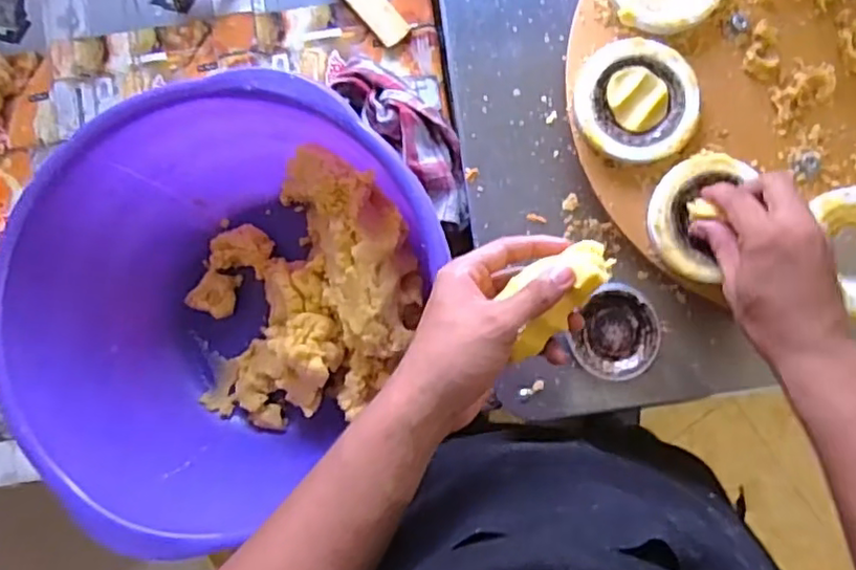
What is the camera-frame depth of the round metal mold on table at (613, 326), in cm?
57.5
